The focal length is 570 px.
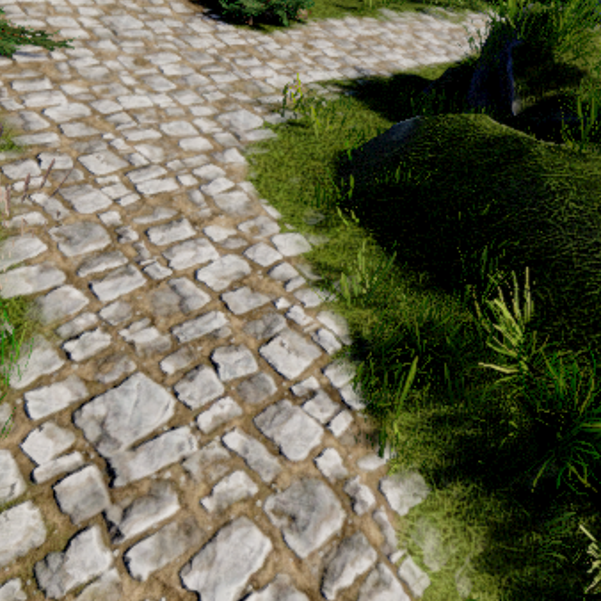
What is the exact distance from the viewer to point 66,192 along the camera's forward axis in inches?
201

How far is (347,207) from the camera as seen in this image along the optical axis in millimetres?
5683

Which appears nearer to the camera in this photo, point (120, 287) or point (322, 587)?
point (322, 587)

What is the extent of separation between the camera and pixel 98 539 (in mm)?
3313

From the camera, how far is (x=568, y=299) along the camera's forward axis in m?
4.35

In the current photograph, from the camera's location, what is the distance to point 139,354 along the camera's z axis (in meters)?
4.07

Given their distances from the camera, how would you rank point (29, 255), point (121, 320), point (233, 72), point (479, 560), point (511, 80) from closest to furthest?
point (479, 560) → point (121, 320) → point (29, 255) → point (511, 80) → point (233, 72)

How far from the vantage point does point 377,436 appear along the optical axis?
3.92 meters

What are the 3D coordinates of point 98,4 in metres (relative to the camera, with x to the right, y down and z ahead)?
(-2.81, -4.21, 7.94)

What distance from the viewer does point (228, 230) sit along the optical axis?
5.11m

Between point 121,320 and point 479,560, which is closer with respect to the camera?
point 479,560

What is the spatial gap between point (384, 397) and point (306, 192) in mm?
2654

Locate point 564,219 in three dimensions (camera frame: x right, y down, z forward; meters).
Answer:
(2.30, -0.70, 4.61)

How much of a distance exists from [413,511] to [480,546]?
0.51 metres

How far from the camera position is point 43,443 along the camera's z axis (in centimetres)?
361

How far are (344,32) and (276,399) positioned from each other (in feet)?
25.3

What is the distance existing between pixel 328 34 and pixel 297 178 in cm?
456

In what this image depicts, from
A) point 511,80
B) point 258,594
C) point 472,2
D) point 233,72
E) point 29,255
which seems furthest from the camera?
point 472,2

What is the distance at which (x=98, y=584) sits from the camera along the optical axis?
126 inches

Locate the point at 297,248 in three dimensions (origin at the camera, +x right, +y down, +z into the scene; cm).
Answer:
(0, -50, 510)

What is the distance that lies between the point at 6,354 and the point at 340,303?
2.28 meters

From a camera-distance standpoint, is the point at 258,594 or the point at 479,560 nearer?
the point at 258,594

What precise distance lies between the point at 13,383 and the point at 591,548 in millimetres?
3574
